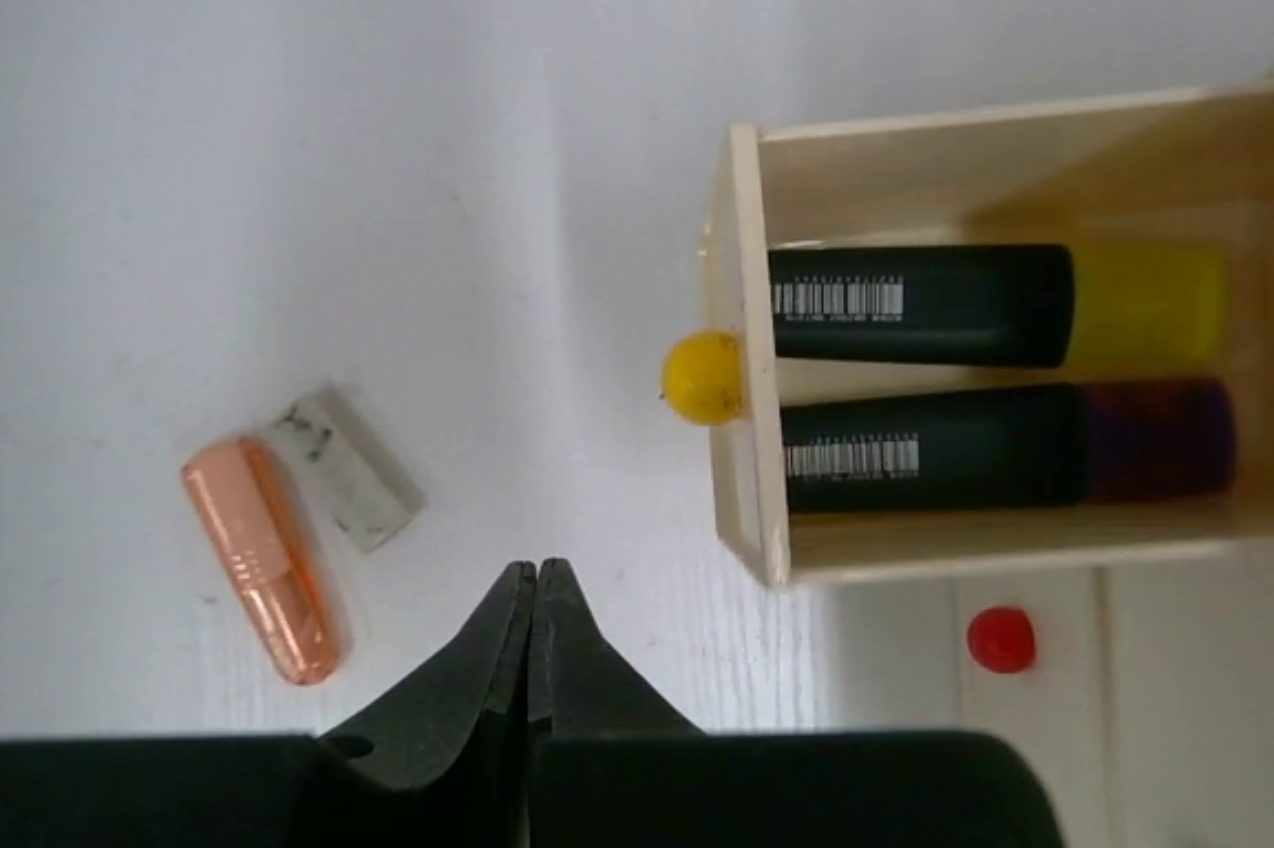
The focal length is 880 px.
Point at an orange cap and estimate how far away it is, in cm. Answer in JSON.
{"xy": [263, 559], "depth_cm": 28.3}
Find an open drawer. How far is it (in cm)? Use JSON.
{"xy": [930, 378], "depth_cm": 19.9}
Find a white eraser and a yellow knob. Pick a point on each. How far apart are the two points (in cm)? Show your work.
White eraser: pixel (352, 467), depth ≈ 28.4 cm
Yellow knob: pixel (703, 376), depth ≈ 16.9 cm
Gap across the image ≈ 9.8 cm
Depth gap = 28.4 − 16.9 = 11.5 cm
Distance = √(gap across the image² + depth gap²) = √(9.8² + 11.5²) = 15.1 cm
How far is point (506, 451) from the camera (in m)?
0.29
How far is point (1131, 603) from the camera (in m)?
0.19
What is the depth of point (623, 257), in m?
0.29
